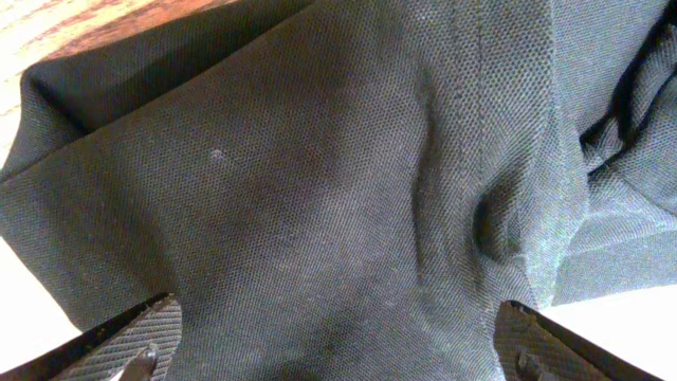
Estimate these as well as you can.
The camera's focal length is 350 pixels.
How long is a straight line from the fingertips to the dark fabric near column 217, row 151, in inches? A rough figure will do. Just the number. 2
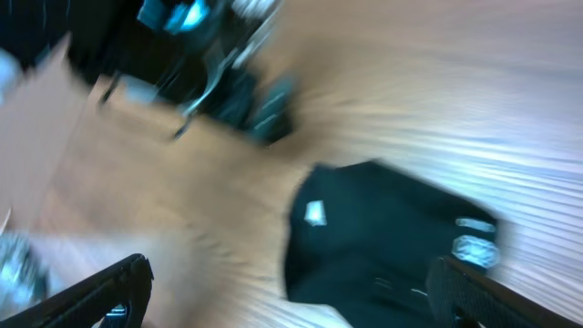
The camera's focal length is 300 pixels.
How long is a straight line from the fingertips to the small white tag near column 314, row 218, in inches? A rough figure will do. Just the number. 13
